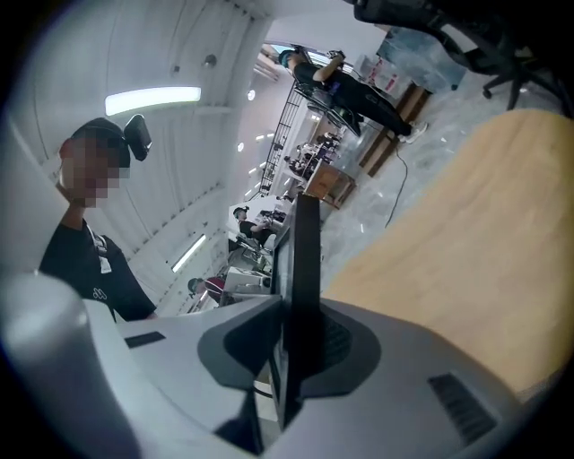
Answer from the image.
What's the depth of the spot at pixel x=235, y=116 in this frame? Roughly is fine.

~2.1 metres

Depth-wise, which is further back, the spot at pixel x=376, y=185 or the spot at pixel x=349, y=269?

the spot at pixel x=376, y=185

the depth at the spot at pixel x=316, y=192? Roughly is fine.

~2.5 metres

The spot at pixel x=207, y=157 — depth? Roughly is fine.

~2.4 metres

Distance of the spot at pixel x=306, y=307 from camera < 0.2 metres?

yes

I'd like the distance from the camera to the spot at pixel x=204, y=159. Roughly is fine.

~2.4 metres

